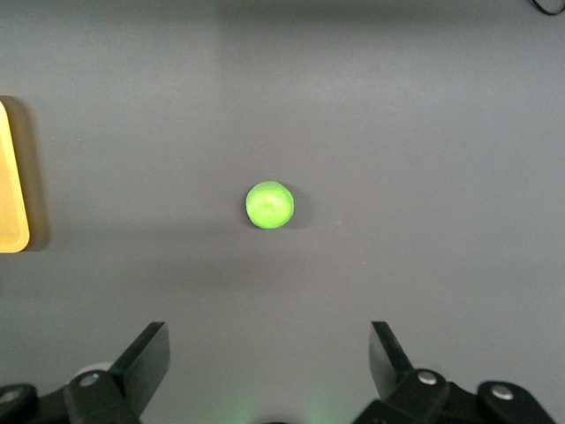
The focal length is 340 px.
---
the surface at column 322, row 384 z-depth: 64.8cm
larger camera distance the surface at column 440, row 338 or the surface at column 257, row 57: the surface at column 440, row 338
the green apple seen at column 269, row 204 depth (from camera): 50.3cm
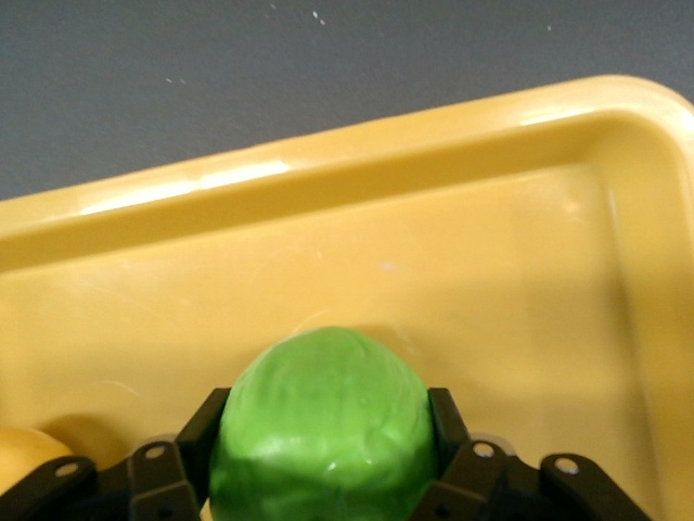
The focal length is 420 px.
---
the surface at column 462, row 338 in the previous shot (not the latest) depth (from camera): 62.6cm
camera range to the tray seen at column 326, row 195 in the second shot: 17.2cm
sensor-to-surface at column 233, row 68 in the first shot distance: 52.2cm
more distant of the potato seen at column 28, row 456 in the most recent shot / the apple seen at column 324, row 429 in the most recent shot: the potato
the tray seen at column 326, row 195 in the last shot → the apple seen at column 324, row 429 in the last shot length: 9.3cm
